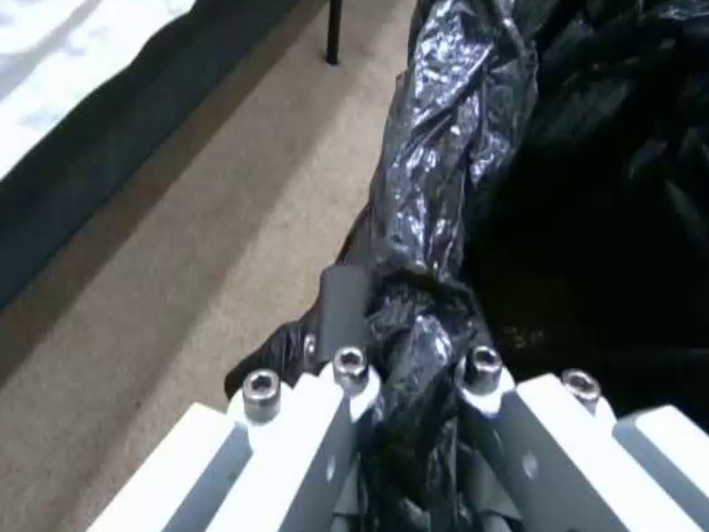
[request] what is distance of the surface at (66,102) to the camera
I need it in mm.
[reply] 271
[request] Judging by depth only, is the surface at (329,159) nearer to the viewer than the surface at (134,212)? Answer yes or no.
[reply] No.
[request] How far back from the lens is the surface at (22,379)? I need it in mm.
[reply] 492
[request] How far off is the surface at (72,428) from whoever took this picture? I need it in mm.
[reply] 474
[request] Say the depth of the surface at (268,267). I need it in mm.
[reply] 632
